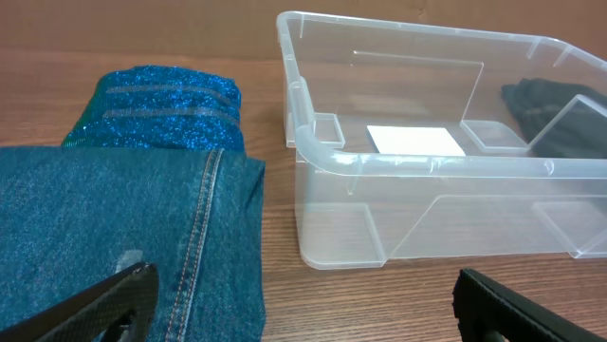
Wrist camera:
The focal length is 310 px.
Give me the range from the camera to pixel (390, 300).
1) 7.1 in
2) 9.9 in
2) 9.9 in
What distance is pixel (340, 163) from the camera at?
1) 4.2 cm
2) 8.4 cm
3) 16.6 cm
3) 16.6 cm
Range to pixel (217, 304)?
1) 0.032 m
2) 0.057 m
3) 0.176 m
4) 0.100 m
3) 0.176 m
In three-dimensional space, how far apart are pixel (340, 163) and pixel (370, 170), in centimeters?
1.7 cm
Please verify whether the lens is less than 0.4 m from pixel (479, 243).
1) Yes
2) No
1) Yes
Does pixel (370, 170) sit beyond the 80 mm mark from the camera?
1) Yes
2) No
1) Yes
